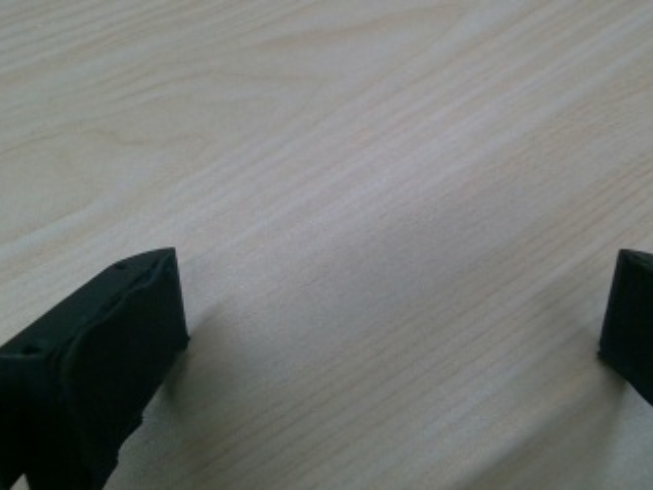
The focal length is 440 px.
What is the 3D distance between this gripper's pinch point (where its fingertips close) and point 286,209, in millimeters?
32

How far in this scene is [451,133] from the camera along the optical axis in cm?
12.3

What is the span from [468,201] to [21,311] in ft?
0.365

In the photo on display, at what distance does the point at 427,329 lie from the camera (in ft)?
0.325

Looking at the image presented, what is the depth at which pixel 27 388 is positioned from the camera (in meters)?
0.058

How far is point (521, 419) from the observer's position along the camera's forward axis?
0.090 metres

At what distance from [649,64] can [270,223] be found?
0.126 metres

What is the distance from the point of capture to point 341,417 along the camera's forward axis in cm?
9.2

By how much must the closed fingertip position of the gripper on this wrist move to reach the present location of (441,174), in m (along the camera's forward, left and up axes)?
(0.004, -0.014, 0.026)

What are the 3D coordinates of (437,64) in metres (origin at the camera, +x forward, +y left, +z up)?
(0.135, -0.034, 0.056)

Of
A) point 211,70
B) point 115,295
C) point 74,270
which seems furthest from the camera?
point 211,70

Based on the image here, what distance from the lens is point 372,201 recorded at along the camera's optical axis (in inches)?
4.51

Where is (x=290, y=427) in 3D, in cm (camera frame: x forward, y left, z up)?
(9.2, 0.7, -3.8)

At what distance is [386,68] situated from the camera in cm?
13.5

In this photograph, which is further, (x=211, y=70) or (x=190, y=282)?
(x=211, y=70)

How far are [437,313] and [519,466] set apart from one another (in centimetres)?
3.5

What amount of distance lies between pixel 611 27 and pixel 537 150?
2.35 inches

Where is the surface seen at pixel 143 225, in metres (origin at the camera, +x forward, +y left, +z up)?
(0.115, 0.046, 0.005)

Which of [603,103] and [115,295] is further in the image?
[603,103]

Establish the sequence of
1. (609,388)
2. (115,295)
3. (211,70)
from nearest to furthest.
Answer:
(115,295)
(609,388)
(211,70)

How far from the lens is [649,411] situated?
8.9 centimetres

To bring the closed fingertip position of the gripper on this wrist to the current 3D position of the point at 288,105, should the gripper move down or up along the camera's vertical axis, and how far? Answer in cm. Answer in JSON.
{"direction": "up", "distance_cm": 4.8}

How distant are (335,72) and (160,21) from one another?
0.064 m

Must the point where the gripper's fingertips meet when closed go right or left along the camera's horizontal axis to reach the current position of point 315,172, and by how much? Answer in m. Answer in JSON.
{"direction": "left", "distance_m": 0.019}

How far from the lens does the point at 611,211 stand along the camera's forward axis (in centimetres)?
10.9

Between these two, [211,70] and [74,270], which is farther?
[211,70]
